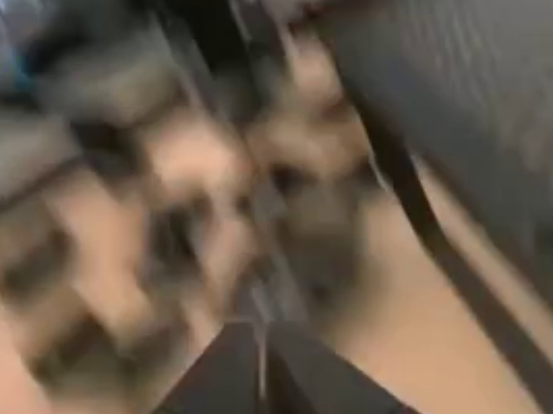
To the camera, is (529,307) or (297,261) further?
(297,261)

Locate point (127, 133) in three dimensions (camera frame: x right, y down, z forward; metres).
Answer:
(-0.160, -0.078, 0.706)

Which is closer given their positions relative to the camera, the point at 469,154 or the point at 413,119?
the point at 469,154

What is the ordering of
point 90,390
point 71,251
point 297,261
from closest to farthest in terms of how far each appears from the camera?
point 297,261 < point 90,390 < point 71,251

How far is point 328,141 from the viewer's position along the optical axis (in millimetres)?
515

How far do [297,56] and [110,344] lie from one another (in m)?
0.341

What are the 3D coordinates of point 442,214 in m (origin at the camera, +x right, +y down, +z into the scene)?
(0.094, 0.005, 0.402)

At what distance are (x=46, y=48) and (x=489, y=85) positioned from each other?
2.893 ft

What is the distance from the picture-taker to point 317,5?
0.703 meters

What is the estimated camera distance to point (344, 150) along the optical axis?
0.488 metres

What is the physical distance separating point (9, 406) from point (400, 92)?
35.9 cm

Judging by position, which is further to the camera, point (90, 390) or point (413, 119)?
point (90, 390)

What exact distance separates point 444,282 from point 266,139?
243 millimetres

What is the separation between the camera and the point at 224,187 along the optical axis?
1.765 feet

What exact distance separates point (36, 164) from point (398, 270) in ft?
1.657

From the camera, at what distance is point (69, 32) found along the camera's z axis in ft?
3.246

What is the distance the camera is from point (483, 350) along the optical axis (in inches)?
12.64

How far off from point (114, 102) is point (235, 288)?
0.410m

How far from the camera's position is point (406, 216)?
409 mm

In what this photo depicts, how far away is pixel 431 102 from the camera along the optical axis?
0.239 m

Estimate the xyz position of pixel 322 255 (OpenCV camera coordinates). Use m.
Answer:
(0.024, 0.028, 0.383)

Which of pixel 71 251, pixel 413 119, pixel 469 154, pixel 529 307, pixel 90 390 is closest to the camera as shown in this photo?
pixel 469 154

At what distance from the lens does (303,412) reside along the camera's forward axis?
78 millimetres
